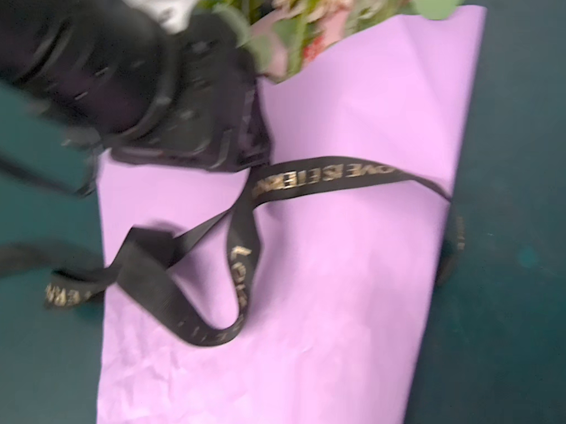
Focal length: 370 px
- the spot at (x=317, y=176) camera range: 26.0 cm
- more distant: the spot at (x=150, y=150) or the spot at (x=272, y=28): The spot at (x=272, y=28)
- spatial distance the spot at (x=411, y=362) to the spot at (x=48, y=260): 29.2 cm
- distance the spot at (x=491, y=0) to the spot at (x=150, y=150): 33.7 cm
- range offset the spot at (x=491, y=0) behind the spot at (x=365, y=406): 14.9 cm
